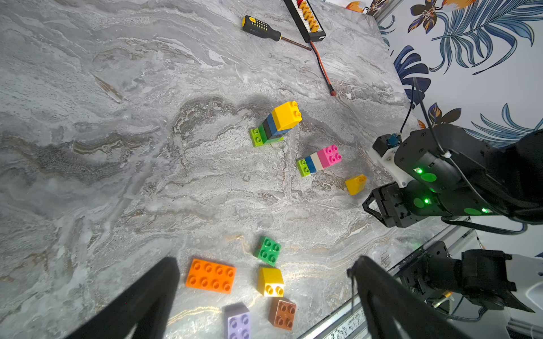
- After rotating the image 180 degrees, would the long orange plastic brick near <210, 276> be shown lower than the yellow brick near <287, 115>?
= no
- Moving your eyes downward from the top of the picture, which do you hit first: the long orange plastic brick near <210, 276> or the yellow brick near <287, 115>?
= the yellow brick
